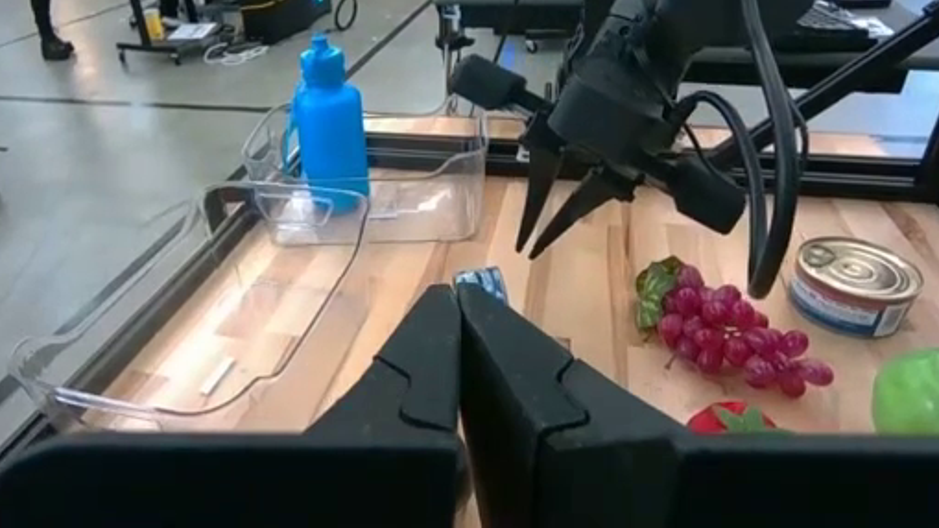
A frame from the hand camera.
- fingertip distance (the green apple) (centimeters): 40.2
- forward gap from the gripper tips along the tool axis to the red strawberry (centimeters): 18.7
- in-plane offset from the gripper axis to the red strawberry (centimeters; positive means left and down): [-18.2, 18.1]
